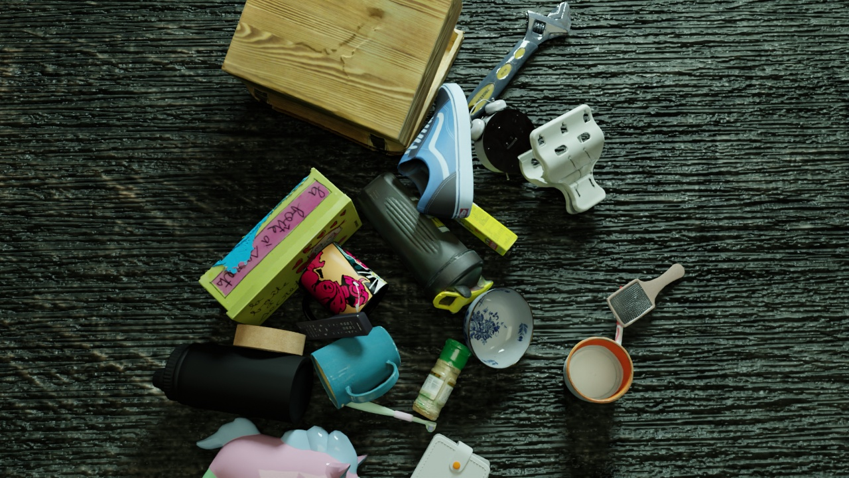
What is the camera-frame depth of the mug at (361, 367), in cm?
82.1
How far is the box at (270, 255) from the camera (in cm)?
84.9
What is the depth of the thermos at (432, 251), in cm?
87.1
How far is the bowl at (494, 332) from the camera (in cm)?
85.5
